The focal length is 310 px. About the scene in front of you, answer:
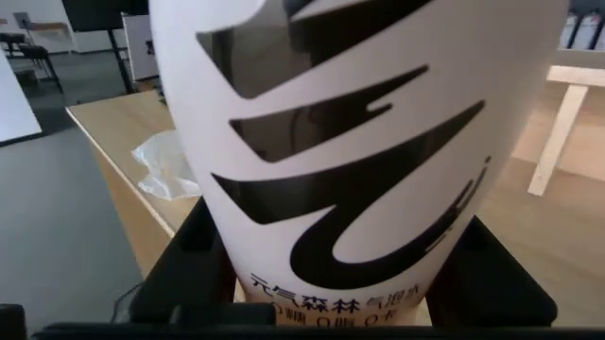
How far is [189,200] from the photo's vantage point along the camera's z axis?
1.326 feet

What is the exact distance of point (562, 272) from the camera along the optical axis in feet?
0.94

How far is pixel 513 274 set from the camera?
0.243 ft

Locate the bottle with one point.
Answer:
[359, 142]

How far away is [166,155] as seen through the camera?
0.51 m

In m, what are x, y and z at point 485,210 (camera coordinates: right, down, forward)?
(0.225, 0.049, 0.374)

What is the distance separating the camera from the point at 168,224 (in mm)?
374

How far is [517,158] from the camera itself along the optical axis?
1.495 ft

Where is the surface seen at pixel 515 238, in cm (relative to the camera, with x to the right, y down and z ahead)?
(23.0, 7.3, 32.8)

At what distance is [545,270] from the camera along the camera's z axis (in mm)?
290

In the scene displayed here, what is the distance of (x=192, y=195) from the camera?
0.42 m
